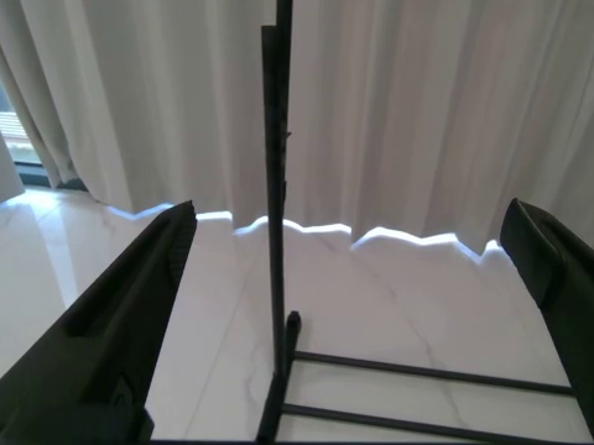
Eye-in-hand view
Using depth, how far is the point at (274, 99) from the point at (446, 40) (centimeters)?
80.2
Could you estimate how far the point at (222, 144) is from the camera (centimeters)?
129.7
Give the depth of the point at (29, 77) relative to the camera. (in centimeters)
133.4
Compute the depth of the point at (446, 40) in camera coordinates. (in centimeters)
105.6
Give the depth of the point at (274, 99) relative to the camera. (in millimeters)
472
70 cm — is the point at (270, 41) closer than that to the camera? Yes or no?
Yes.
